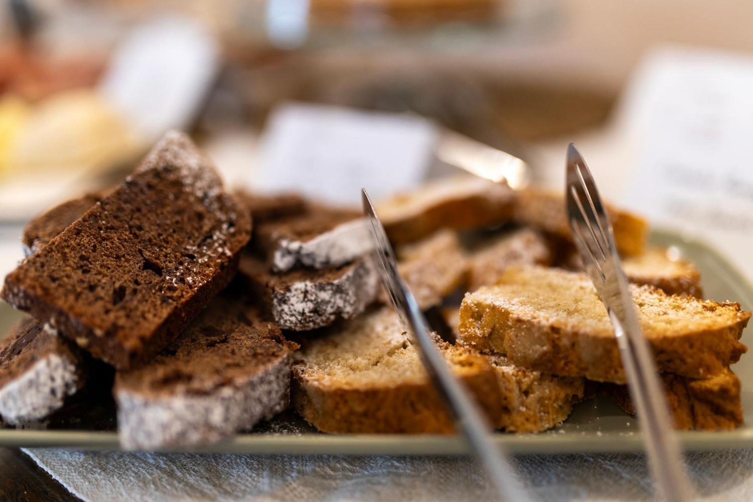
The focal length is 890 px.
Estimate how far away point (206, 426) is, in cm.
25.2
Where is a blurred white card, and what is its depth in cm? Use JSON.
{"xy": [343, 153], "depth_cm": 51.4}
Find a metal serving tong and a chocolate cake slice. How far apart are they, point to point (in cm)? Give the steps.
Metal serving tong: at (625, 327), depth ≈ 25.9 cm
Chocolate cake slice: at (207, 380), depth ≈ 25.5 cm
Gap in the image plane ≈ 12.2 cm
Depth gap = 25.9 − 25.5 = 0.4 cm
Total distance = √(gap in the image plane² + depth gap²) = √(12.2² + 0.4²) = 12.2 cm
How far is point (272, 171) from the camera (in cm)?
51.5
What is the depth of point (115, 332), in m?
0.26
